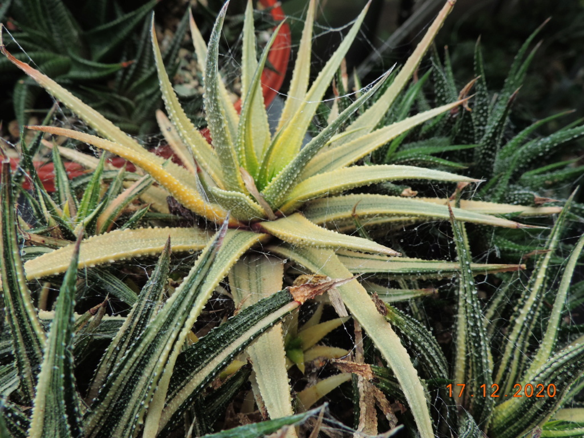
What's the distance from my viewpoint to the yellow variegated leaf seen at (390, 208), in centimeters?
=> 16.2 cm.
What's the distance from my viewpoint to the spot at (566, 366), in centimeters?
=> 14.2 cm.
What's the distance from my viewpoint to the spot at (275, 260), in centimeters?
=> 16.6 cm.
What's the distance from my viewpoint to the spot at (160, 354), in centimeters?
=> 12.5 cm.
